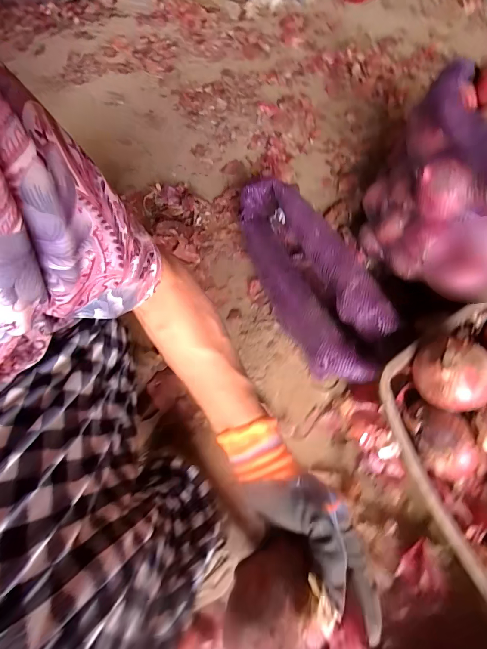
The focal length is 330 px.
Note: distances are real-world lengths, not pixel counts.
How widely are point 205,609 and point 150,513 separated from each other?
0.747ft

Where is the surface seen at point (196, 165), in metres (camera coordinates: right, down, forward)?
(-0.129, -0.445, 0.878)

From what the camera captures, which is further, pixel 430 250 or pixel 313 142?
pixel 313 142

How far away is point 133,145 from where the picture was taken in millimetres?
973

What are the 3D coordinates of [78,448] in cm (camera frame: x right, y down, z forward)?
(-12.1, 8.9, 26.1)

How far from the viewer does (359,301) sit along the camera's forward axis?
55.3 cm

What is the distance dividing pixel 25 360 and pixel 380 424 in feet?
1.638

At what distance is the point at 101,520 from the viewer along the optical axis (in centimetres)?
27.3

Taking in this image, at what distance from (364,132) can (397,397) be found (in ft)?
2.475

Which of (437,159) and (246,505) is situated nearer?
(437,159)

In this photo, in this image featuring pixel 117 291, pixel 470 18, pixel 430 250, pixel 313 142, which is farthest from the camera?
pixel 470 18

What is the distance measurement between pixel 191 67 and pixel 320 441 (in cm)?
133.0

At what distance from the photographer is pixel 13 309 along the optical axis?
168 mm

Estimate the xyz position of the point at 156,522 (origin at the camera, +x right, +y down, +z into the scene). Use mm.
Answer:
(-78, 176, 327)

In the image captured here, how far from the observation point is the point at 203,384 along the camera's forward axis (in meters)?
0.313

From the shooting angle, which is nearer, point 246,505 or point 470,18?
point 246,505

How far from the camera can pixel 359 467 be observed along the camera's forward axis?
0.546 m

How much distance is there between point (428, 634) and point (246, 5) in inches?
77.67

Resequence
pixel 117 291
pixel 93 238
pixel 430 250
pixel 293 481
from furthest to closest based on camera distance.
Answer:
pixel 430 250, pixel 293 481, pixel 117 291, pixel 93 238

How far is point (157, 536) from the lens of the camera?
0.320m

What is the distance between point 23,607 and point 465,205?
23.12 inches

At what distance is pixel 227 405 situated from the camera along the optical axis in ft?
1.031

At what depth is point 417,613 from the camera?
1.543 feet
